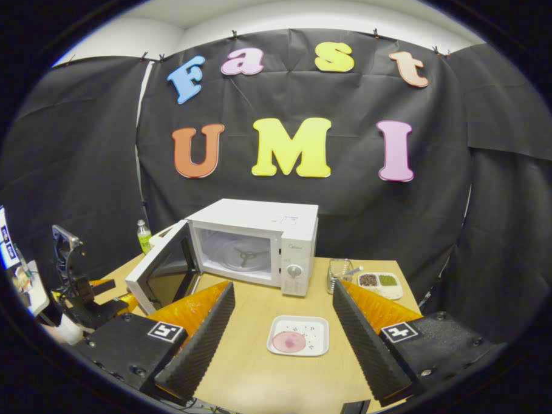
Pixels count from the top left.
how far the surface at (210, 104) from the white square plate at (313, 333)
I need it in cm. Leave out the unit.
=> 113.9
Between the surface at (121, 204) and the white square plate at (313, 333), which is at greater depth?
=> surface at (121, 204)
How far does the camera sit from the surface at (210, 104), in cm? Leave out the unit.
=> 82.2
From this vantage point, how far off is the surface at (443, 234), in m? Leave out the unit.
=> 0.737
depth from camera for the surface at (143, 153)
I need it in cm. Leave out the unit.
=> 96.1
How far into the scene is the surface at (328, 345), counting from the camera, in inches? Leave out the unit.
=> 13.6
